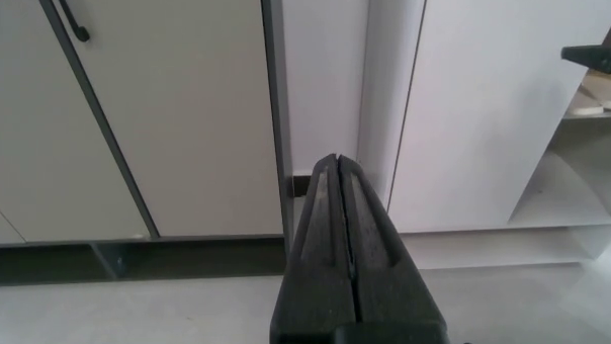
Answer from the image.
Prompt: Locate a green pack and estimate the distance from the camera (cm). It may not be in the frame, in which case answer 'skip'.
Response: skip

